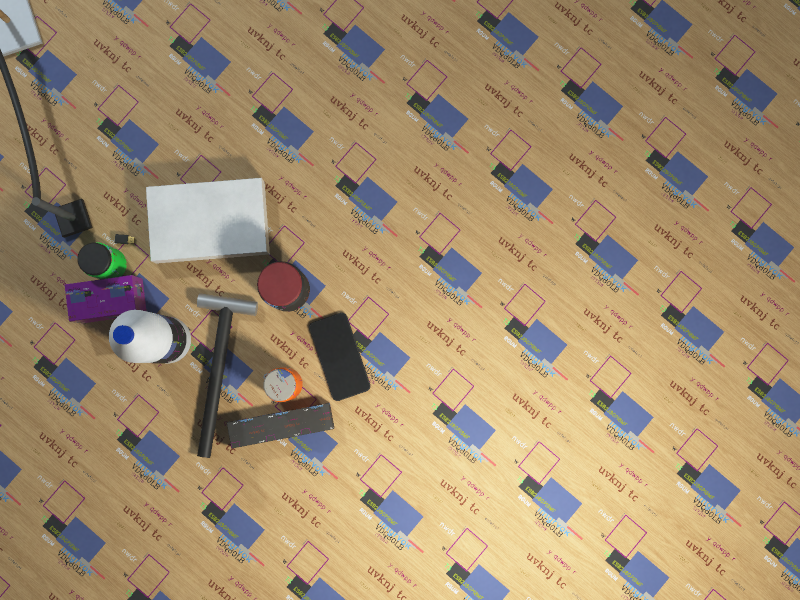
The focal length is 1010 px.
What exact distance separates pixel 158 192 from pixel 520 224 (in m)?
0.680

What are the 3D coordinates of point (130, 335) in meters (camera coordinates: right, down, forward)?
(-0.425, 0.056, 1.599)

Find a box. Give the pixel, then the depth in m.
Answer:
(207, 220), 1.880 m

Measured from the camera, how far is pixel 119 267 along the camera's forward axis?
1871mm

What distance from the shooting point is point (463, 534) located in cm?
188.4

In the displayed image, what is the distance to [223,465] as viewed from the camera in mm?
1894

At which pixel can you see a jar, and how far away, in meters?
[282, 384], 1.790 meters

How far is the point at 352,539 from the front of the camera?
188.4 centimetres

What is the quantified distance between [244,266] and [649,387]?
2.609 feet

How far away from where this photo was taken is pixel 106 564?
6.175 feet

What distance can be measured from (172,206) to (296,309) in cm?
29.8

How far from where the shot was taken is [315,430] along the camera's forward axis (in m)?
1.861

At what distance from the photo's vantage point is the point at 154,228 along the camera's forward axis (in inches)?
73.99

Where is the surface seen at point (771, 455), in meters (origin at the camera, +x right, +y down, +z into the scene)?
(0.693, 0.290, 1.892)

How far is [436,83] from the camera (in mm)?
1941

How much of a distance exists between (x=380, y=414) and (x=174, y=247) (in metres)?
0.493
